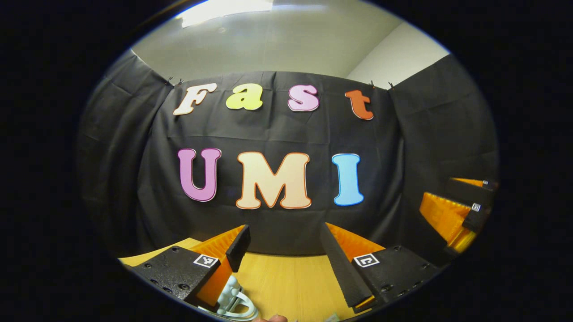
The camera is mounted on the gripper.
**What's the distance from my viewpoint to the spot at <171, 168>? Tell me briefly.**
The distance from the camera to the spot at <171, 168> is 61.9 cm.

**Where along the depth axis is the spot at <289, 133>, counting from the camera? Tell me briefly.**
Measured from the camera, the spot at <289, 133> is 68.1 cm away.

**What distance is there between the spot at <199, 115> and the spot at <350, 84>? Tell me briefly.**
Taking depth into account, the spot at <199, 115> and the spot at <350, 84> are 100.6 cm apart.

